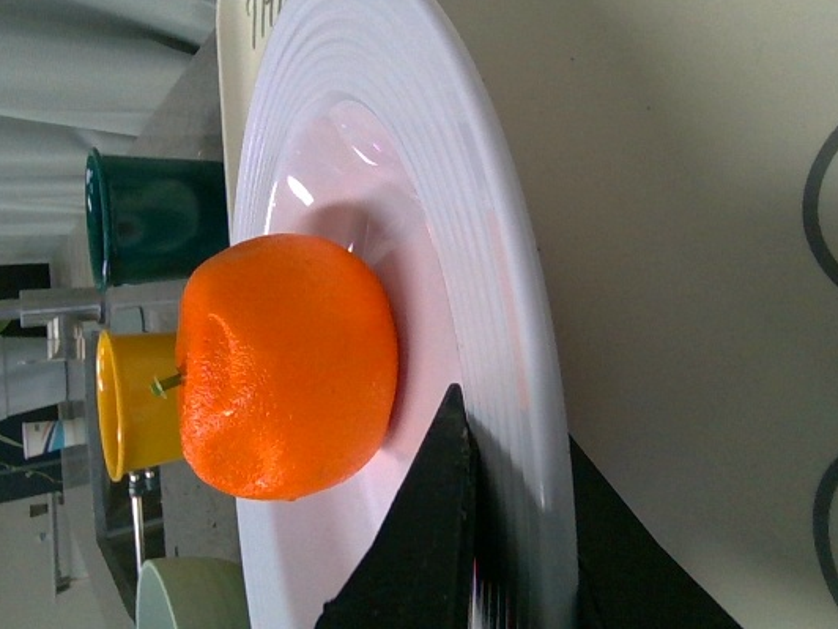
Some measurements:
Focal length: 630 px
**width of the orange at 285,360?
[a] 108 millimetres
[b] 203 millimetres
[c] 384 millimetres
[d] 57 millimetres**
[d] 57 millimetres

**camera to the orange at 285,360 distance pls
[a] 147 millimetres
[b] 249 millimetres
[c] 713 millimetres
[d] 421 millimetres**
[a] 147 millimetres

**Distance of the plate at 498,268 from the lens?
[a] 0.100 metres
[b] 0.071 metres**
[b] 0.071 metres

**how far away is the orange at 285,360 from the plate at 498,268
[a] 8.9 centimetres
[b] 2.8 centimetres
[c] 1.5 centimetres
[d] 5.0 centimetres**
[a] 8.9 centimetres

